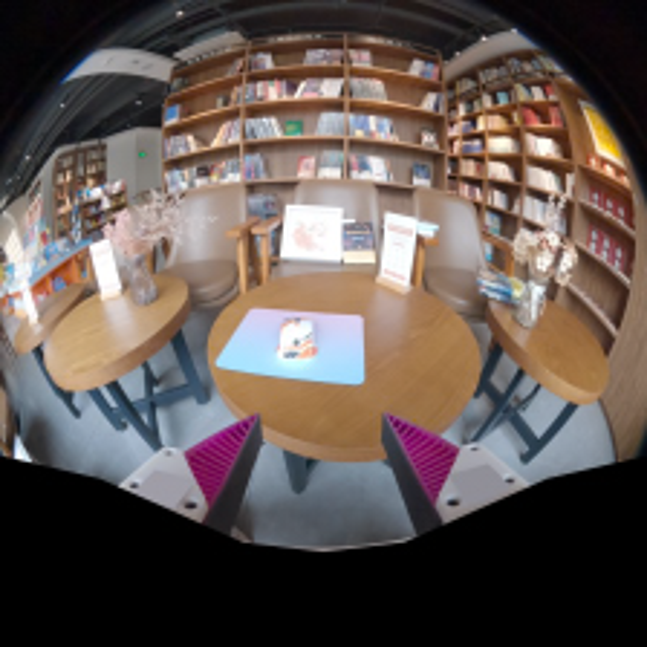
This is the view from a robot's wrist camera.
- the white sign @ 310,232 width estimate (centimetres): 26.4
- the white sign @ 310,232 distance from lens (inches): 45.9
